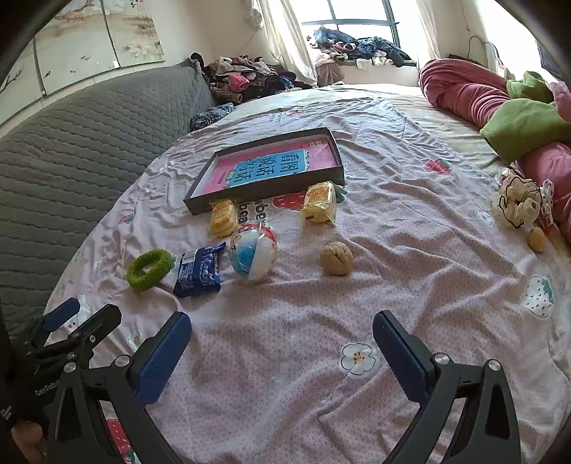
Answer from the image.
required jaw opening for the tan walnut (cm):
3.4
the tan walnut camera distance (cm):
20.7
